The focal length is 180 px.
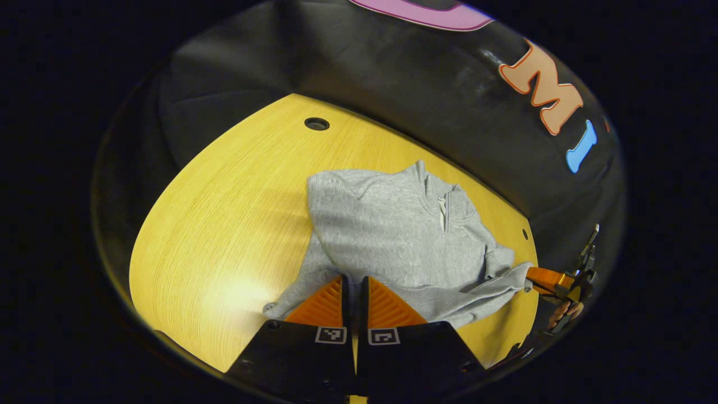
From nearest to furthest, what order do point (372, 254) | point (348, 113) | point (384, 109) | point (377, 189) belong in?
point (372, 254), point (377, 189), point (384, 109), point (348, 113)

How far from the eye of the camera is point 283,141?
28.9 centimetres

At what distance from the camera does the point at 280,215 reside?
21.2 cm

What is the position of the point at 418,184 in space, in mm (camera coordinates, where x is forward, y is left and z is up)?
(310, -108, 41)

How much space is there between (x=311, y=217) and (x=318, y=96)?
1.217 feet

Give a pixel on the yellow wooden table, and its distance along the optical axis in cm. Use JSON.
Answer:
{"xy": [235, 224], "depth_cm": 18.2}

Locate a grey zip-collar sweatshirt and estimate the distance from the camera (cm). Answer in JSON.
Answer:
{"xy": [392, 224], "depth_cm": 24.2}

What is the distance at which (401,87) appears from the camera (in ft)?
0.993

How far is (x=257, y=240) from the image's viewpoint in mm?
184

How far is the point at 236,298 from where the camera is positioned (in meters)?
0.135

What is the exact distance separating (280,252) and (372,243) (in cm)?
11.1

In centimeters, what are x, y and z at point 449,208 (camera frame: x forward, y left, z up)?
(30.9, -17.3, -0.9)

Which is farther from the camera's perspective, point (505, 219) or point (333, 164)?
point (505, 219)

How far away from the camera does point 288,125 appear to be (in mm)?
318

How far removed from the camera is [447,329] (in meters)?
0.059

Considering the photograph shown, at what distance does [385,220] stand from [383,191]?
58 mm

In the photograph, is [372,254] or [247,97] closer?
[372,254]

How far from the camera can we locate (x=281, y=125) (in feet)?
1.026

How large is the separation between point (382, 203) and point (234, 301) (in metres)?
0.242
